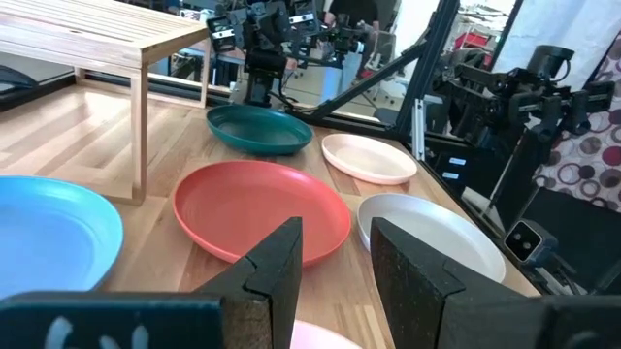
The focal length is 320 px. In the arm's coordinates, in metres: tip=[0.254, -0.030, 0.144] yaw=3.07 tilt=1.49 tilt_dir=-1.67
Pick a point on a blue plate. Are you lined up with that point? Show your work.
Blue plate: pixel (61, 224)
Where the gripper would land if it went straight down: below the image
Error right in the image ≈ -0.214 m
Error up in the image ≈ 0.149 m
Image right, in the arm's axes = (cos(yaw), sin(yaw)) = (cos(3.07), sin(3.07)) = (-0.997, 0.072)
Image up, in the arm's axes = (-sin(yaw), cos(yaw)) = (-0.072, -0.997)
Move = error right · image right + error up · image up = -0.214 · (-0.997, 0.072) + 0.149 · (-0.072, -0.997) = (0.203, -0.164) m
Goal = tip + move = (0.254, -0.030) + (0.203, -0.164) = (0.457, -0.194) m
Distance to move = √(0.203² + (-0.164)²) = 0.261 m
Lined up (within 0.02 m)? 0.261 ≥ 0.02, so no
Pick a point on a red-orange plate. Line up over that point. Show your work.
Red-orange plate: pixel (238, 197)
Where the gripper would land if it went straight down: below the image
Error right in the image ≈ -0.075 m
Error up in the image ≈ 0.265 m
Image right, in the arm's axes = (cos(yaw), sin(yaw)) = (cos(3.07), sin(3.07)) = (-0.997, 0.072)
Image up, in the arm's axes = (-sin(yaw), cos(yaw)) = (-0.072, -0.997)
Move = error right · image right + error up · image up = -0.075 · (-0.997, 0.072) + 0.265 · (-0.072, -0.997) = (0.056, -0.270) m
Goal = tip + move = (0.254, -0.030) + (0.056, -0.270) = (0.310, -0.300) m
Distance to move = √(0.056² + (-0.270)²) = 0.276 m
Lined up before the move (within 0.02 m)? 0.276 ≥ 0.02, so no
